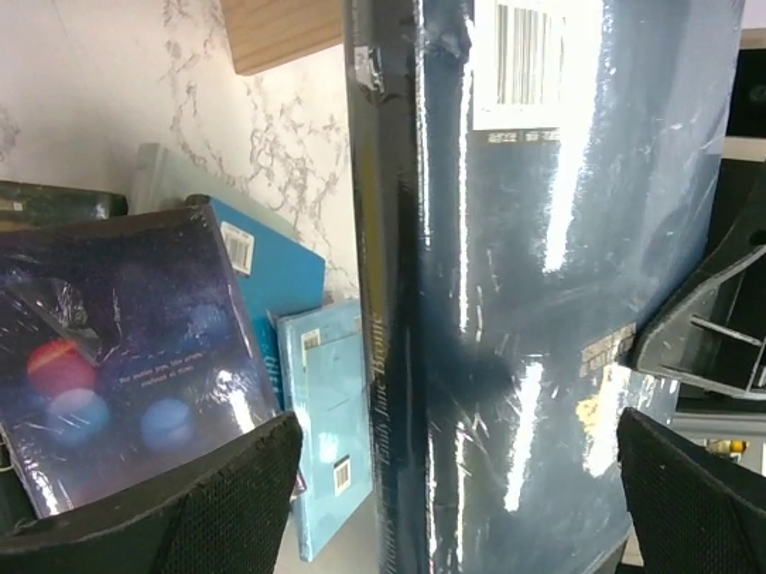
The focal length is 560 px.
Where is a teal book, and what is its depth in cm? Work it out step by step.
Position in the image: (321, 349)
Edge pixels: (318, 310), (336, 530)
Apparent span = sqrt((336 - 318)^2 + (530 - 310)^2) = 221 px
Physical span ≈ 21.4 cm
Depth = focal length * physical span / apparent span = 560 * 21.4 / 221 = 54.2 cm
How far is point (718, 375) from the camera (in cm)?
23.3
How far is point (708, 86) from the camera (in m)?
0.17
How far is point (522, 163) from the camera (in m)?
0.12
